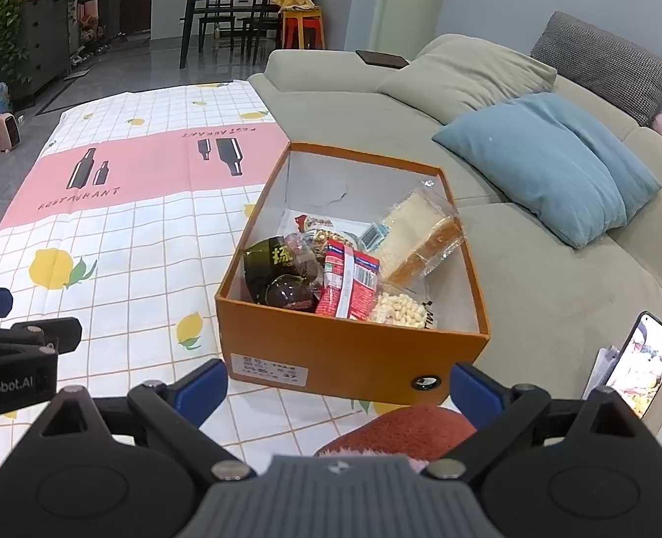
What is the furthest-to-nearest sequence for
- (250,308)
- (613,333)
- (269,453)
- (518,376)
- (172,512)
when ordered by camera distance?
(613,333) → (518,376) → (269,453) → (250,308) → (172,512)

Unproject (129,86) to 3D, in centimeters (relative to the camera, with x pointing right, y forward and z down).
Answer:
(-164.8, 238.0, -148.6)

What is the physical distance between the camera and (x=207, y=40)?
373.5 centimetres

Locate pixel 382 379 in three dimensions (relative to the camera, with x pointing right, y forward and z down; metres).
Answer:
(0.044, 0.303, 0.095)

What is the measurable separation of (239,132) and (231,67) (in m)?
2.730

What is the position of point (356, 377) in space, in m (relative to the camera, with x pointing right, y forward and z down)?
(0.022, 0.305, 0.093)

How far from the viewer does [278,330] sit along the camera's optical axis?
0.270 metres

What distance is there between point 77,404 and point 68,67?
175.80 inches

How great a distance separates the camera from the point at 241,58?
10.643ft

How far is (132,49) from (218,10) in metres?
1.620

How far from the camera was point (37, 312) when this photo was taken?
13.37 inches

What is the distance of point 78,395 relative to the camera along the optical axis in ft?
0.235

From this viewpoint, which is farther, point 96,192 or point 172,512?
point 96,192

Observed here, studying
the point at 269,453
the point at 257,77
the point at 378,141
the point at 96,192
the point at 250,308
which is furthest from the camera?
the point at 257,77

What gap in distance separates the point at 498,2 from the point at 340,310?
1.526 m

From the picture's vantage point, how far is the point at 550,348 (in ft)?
1.247

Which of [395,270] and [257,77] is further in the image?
[257,77]

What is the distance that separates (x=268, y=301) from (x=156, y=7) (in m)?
5.306

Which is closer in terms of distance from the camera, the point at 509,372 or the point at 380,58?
the point at 509,372

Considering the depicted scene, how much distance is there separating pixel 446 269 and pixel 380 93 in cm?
95.5

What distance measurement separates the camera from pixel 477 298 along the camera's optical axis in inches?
11.62

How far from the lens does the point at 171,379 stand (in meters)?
0.319

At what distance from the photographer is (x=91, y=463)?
49 millimetres
